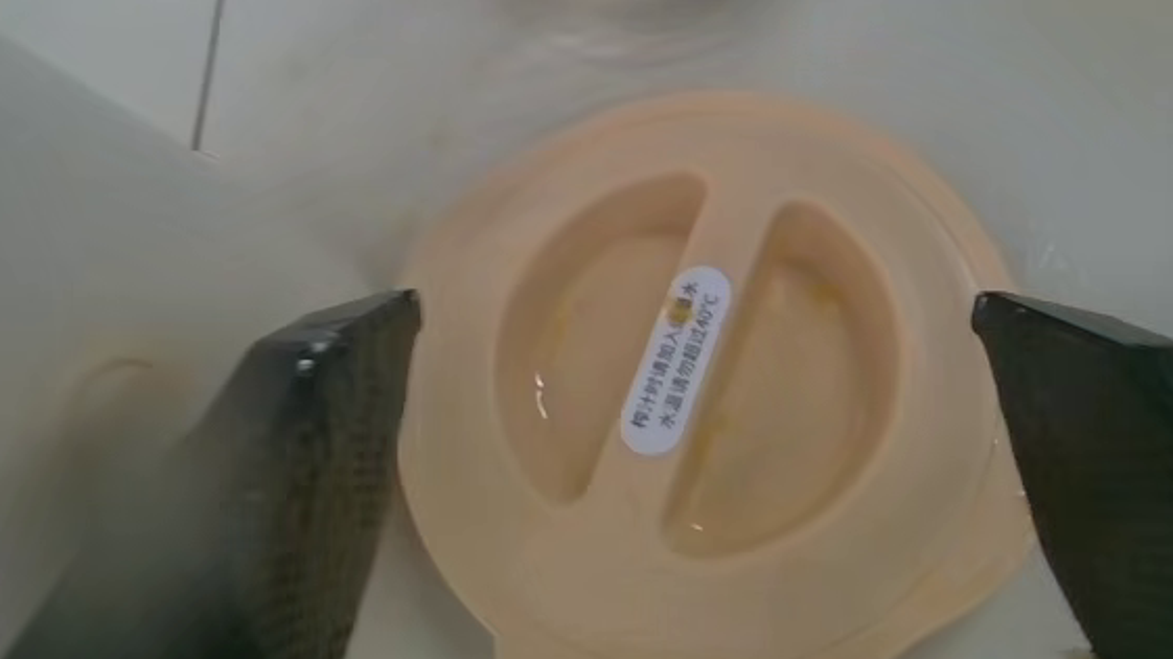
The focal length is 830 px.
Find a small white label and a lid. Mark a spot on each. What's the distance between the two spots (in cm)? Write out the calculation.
Small white label: at (659, 402), depth ≈ 15.4 cm
Lid: at (707, 461), depth ≈ 15.8 cm
Difference across the image ≈ 1.5 cm
Depth difference = 15.8 − 15.4 = 0.4 cm
Straight-line distance = √(difference across the image² + depth difference²) = √(1.5² + 0.4²) = 1.6 cm
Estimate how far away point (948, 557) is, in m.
0.137
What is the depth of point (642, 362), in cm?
15.7
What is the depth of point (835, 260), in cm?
16.8
